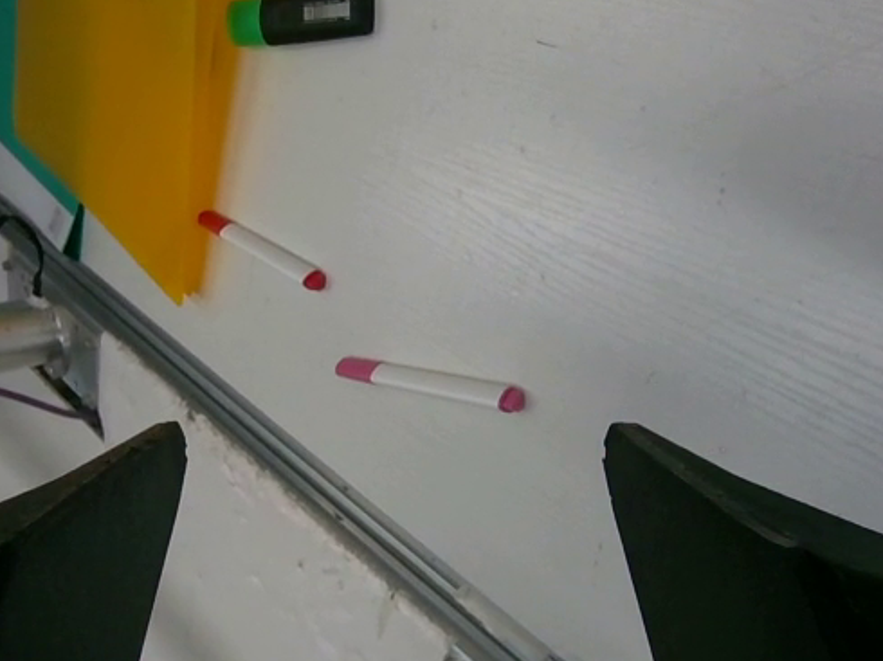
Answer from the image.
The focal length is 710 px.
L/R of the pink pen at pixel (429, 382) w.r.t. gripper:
right
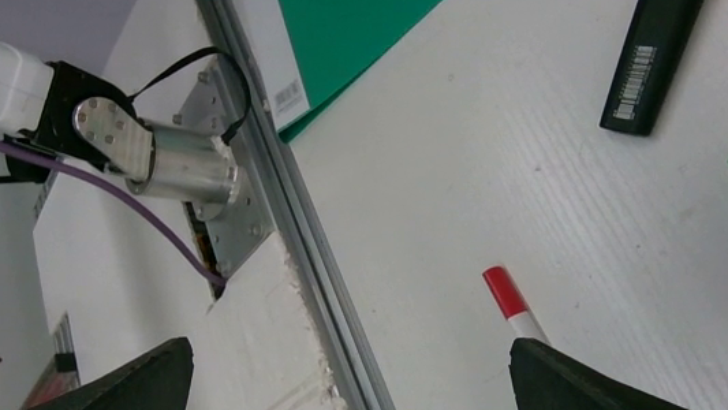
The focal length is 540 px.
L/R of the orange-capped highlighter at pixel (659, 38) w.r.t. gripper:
right
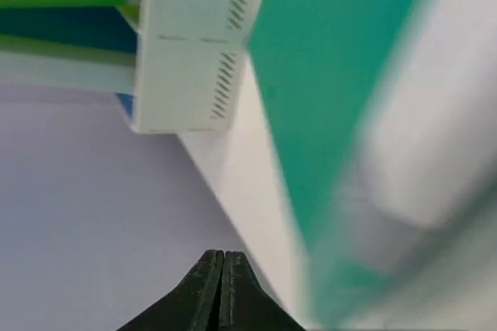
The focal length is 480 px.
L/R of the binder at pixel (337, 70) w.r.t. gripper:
right
